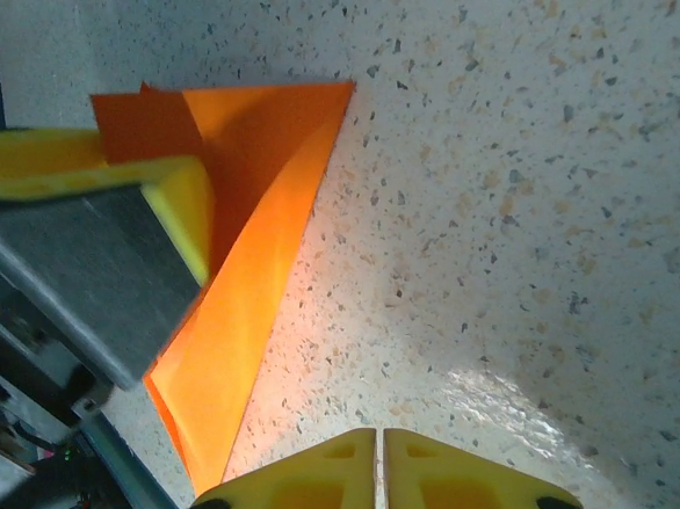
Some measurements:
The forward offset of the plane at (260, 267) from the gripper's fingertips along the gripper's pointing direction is 81 millimetres.
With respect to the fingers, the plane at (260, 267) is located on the left.
